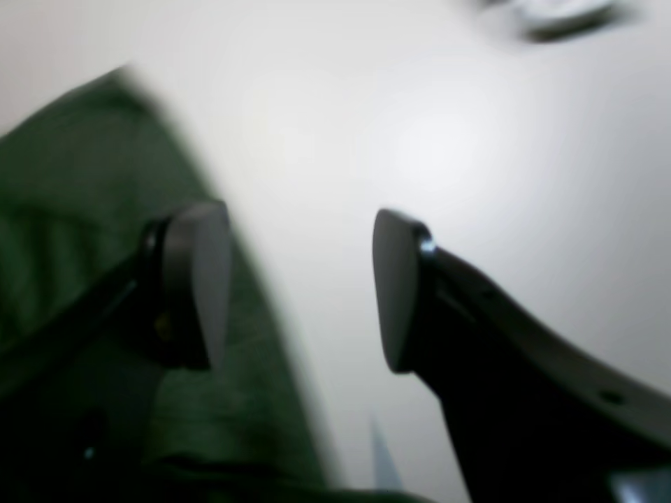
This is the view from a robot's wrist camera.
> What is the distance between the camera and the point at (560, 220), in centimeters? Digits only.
26.7
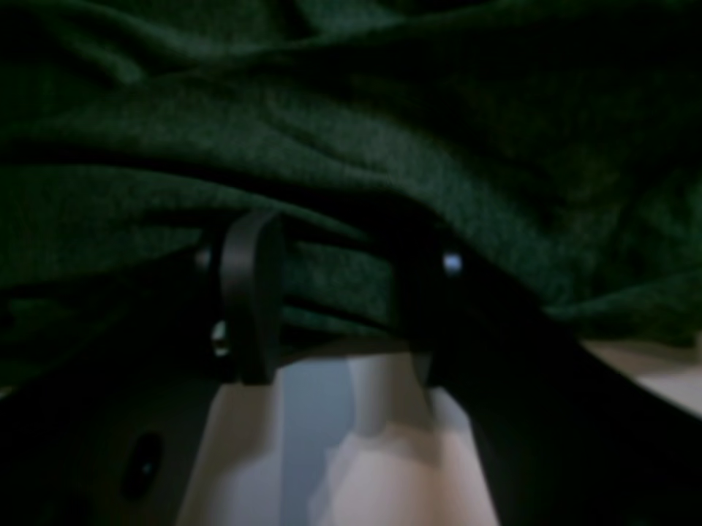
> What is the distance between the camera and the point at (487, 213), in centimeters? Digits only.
10.3
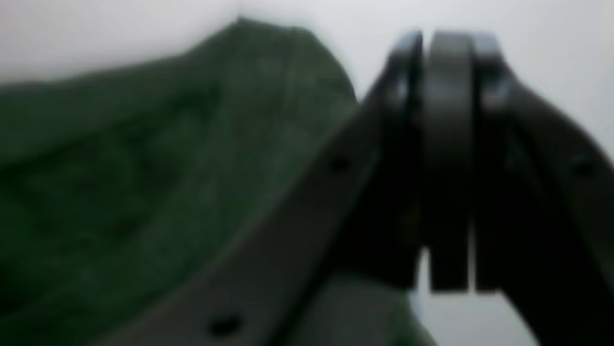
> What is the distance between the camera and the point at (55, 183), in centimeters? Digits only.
22.9
